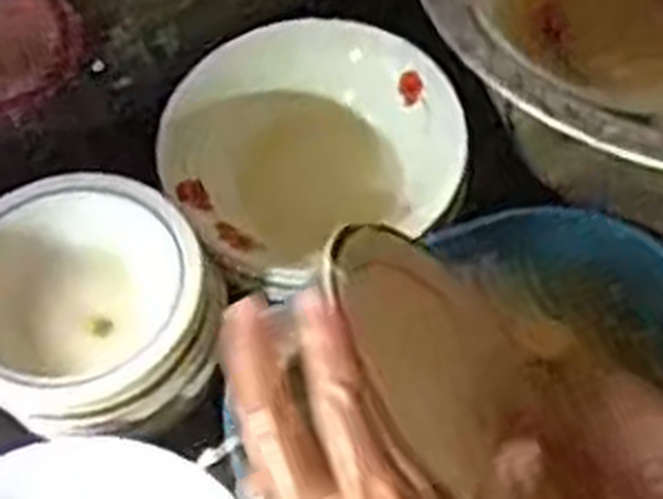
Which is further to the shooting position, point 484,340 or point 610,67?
point 610,67

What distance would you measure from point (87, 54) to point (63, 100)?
0.026 m

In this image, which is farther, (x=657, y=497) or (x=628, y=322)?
(x=628, y=322)

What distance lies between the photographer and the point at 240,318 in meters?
0.423

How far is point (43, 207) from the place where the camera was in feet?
1.828

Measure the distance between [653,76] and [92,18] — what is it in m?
0.272

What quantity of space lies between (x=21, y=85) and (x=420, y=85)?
0.641 ft

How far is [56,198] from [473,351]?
201 mm

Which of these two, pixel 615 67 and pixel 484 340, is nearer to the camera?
pixel 484 340

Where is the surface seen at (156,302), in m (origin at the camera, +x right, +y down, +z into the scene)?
(-0.078, 0.024, 0.550)

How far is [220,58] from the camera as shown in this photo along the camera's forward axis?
61.2 centimetres

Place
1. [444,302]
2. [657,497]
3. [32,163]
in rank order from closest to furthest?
[657,497] → [444,302] → [32,163]

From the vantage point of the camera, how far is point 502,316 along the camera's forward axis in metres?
0.539

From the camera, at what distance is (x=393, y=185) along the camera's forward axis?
2.048 feet

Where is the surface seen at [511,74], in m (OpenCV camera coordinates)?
(0.072, -0.070, 0.495)

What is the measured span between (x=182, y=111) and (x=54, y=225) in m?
0.091

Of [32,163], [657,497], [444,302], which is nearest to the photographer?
[657,497]

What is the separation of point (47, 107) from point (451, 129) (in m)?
0.193

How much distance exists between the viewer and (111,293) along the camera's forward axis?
551 millimetres

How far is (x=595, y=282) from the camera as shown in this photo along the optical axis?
0.558 metres

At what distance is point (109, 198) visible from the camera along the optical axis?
562 millimetres

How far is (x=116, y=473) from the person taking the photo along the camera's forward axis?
55.7cm

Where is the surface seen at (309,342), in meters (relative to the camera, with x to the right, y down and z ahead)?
(-0.007, 0.030, 0.398)
